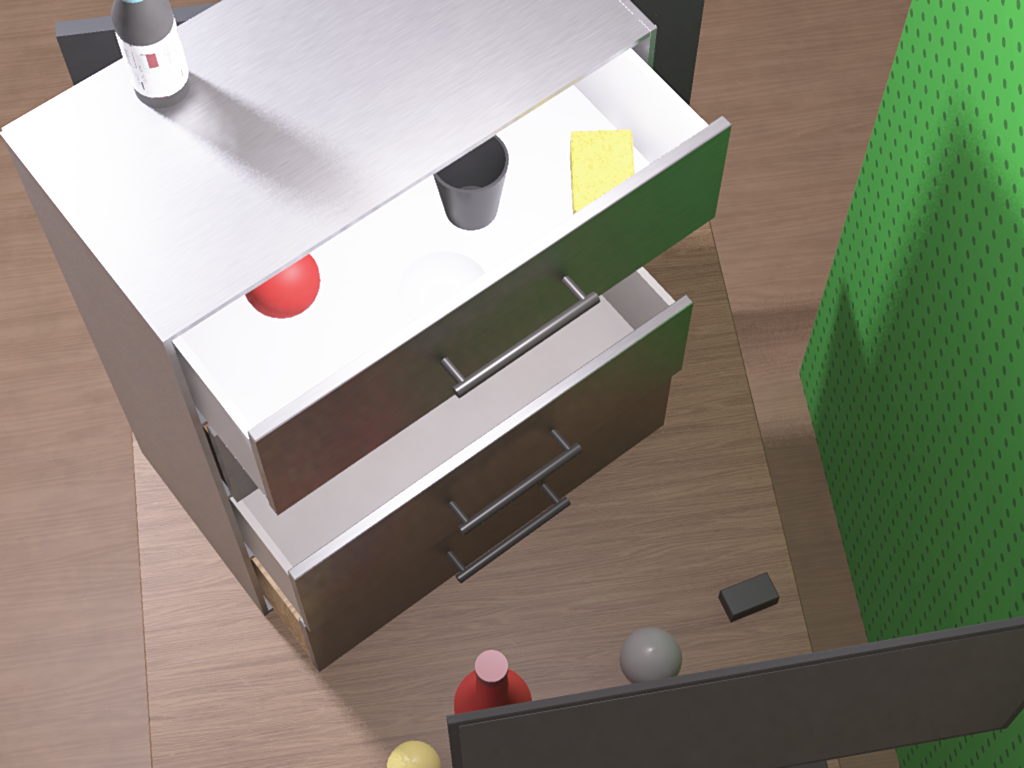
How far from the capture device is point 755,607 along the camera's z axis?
1.94 meters

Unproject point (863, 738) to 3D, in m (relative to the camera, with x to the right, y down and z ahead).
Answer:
(0.344, 0.347, 1.743)

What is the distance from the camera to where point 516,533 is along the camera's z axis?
1911 millimetres

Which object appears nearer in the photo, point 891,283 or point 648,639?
point 648,639

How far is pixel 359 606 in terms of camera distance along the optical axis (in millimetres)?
1850

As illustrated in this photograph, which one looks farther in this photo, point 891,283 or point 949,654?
point 891,283

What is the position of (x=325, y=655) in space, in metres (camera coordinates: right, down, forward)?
(-0.198, 0.288, 1.894)

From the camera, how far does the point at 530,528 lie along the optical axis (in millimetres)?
1914

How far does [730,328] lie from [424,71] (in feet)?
2.36

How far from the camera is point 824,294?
2554 mm

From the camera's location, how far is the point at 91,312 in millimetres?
1679

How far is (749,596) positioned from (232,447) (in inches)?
27.01

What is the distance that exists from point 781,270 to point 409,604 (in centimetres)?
114.8

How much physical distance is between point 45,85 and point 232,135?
1673 millimetres

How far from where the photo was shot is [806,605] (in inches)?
102.55

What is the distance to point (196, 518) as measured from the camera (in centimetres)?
196.4

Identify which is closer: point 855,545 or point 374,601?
point 374,601

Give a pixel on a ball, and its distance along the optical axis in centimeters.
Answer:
[650, 655], 187.0 centimeters
